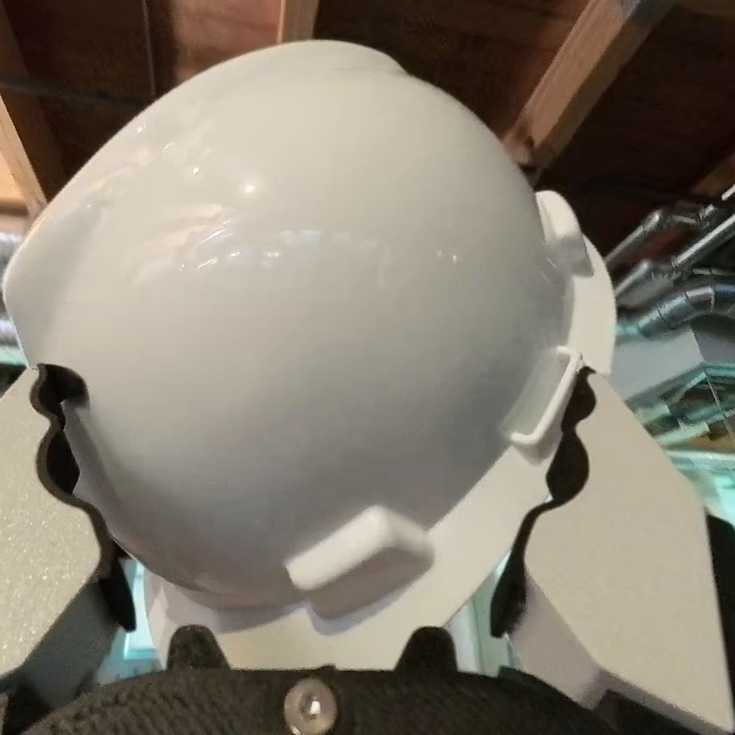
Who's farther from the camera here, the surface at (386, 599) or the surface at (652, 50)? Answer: The surface at (652, 50)
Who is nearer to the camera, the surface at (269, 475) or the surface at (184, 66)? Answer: The surface at (269, 475)
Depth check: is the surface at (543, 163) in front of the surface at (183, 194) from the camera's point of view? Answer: No
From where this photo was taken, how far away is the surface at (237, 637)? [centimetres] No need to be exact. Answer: 13 cm
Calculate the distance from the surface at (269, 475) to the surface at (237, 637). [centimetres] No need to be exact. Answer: 6 cm
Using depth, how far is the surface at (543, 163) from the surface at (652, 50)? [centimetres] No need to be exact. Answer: 62 cm
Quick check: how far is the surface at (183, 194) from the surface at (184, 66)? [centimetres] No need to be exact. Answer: 258 cm
